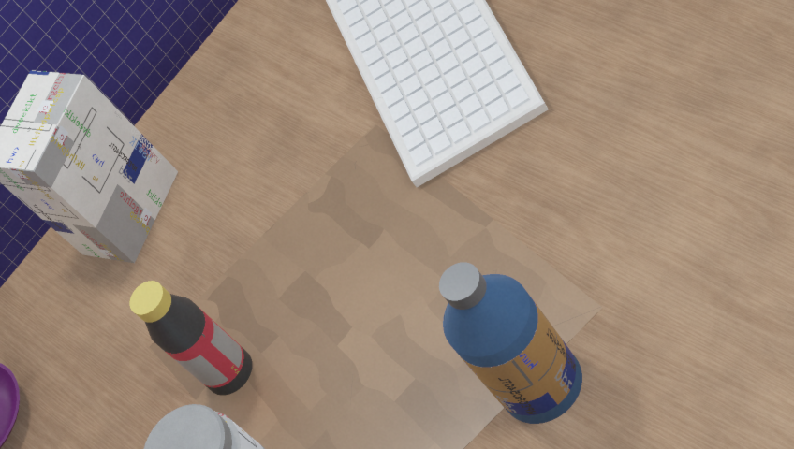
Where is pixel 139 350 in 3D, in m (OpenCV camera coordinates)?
(-0.226, 0.111, 1.411)

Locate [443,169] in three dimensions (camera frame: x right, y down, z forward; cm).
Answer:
(3.9, -4.7, 136.6)

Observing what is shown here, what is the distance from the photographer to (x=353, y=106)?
4.772ft

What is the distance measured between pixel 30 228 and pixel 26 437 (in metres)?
0.420

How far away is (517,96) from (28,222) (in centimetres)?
66.9

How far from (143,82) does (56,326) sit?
16.98 inches

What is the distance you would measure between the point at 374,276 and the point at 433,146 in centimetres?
12.3

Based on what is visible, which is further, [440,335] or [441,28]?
[441,28]

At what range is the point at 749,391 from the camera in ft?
3.761

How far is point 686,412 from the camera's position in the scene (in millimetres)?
1159

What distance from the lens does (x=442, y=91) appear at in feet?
4.577

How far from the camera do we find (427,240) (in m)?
1.339

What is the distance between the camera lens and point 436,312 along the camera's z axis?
4.254ft

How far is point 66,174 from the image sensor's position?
4.528 ft

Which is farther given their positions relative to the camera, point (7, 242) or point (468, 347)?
point (7, 242)

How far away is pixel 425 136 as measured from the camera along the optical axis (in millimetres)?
1380

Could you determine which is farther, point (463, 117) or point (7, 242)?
point (7, 242)
